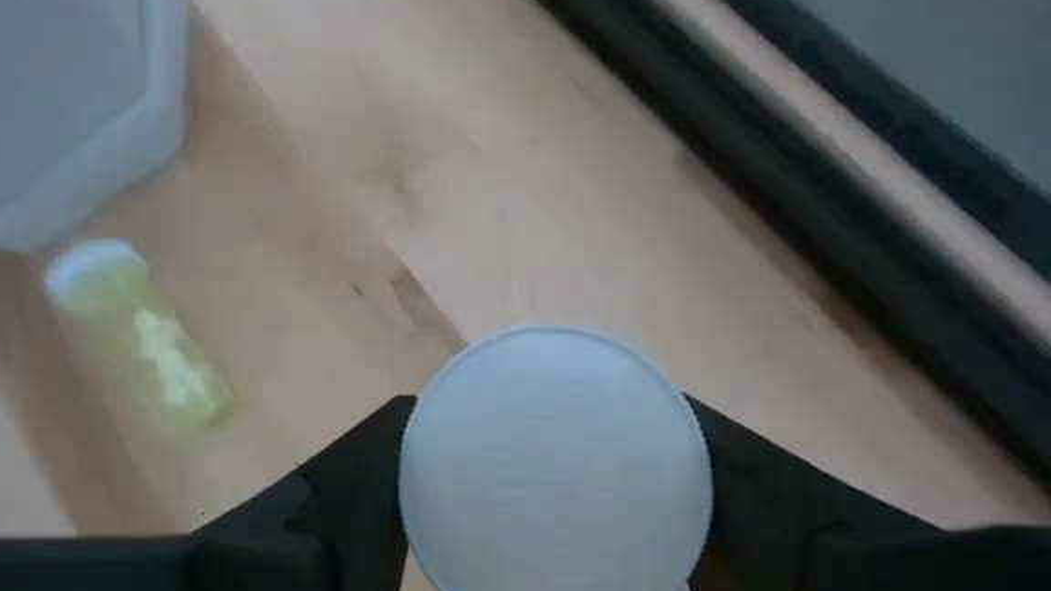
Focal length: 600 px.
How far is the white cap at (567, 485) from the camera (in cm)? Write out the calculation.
True size ≈ 4.4 cm
Edges: (400, 485), (710, 485)
Apparent size = 710 - 400 = 310 px
Distance from the camera = focal length · true size / apparent size = 600 · 4.4 / 310 = 8.5 cm
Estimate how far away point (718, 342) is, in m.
0.18
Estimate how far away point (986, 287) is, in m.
0.15
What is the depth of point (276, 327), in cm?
19.2
